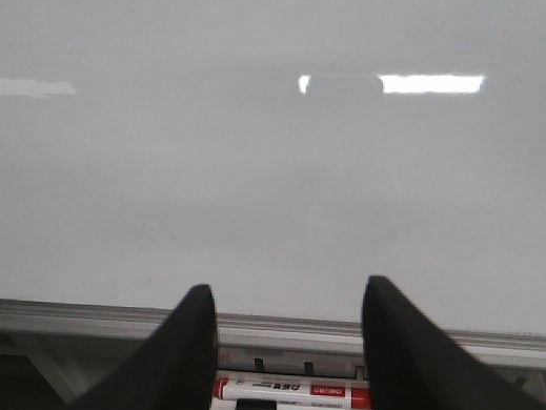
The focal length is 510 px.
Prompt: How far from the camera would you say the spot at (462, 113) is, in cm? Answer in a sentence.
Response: The z-distance from the camera to the spot at (462, 113) is 25.5 cm.

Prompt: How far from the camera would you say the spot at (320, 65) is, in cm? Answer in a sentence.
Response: The z-distance from the camera to the spot at (320, 65) is 26.0 cm.

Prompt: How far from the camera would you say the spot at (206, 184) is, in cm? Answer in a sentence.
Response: The z-distance from the camera to the spot at (206, 184) is 28.8 cm.

